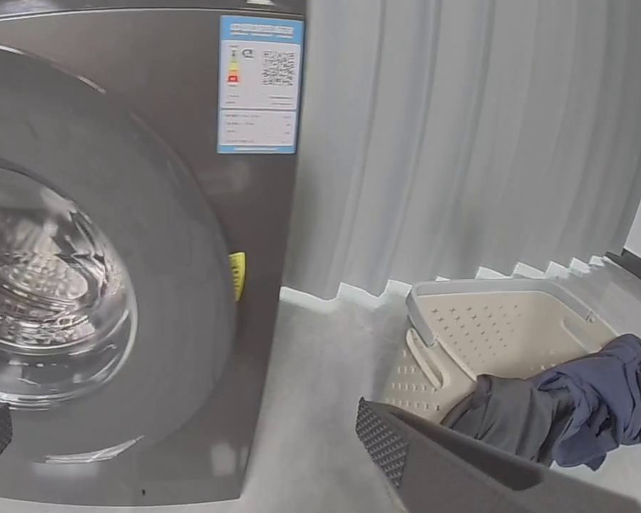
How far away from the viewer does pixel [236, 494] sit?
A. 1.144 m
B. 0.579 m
B
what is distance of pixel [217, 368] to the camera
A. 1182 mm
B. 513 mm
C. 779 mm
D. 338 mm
D
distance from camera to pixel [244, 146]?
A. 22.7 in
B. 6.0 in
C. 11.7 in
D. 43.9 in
C
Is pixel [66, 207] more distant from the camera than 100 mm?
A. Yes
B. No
A
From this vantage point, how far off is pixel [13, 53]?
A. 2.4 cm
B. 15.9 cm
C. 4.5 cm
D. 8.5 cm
B
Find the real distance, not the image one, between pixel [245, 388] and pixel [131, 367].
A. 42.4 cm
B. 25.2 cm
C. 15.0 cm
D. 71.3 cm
C
